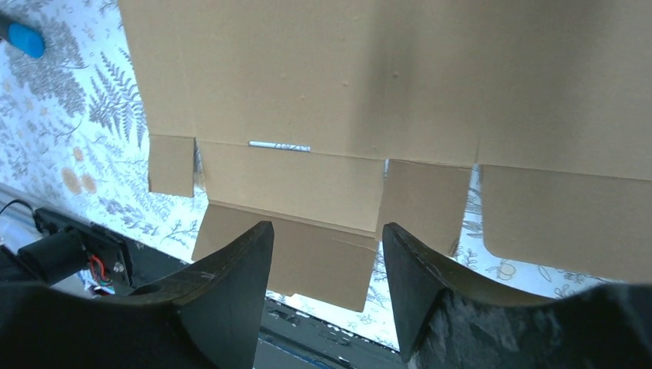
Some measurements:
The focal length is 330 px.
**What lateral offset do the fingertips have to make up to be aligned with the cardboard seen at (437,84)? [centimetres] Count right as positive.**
+6.8

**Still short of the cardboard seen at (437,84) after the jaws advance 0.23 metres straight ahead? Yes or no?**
no

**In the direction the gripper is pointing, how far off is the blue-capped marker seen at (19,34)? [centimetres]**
26.4

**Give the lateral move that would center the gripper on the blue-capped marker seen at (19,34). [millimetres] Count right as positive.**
-325

